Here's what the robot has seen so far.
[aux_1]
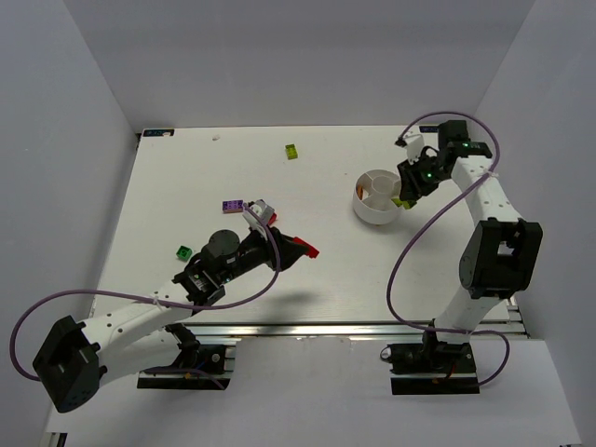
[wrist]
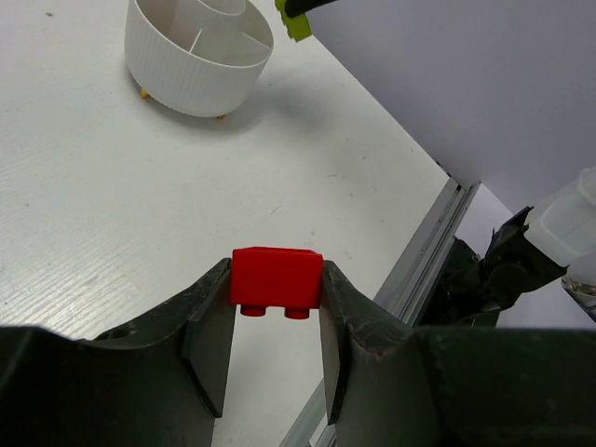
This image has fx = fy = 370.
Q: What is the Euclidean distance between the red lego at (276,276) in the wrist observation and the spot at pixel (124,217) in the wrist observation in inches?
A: About 10.0 in.
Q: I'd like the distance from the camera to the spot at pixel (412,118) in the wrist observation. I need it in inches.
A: Its depth is about 26.9 in.
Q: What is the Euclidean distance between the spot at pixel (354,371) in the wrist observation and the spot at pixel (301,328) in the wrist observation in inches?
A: Approximately 12.4 in.
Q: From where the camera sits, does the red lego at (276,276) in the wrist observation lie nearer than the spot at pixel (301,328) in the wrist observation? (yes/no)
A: Yes
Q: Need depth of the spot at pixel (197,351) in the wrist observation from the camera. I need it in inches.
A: 3.4 in.
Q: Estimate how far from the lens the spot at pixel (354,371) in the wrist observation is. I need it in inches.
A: It's 2.6 in away.
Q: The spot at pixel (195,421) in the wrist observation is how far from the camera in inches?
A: I'd estimate 3.3 in.
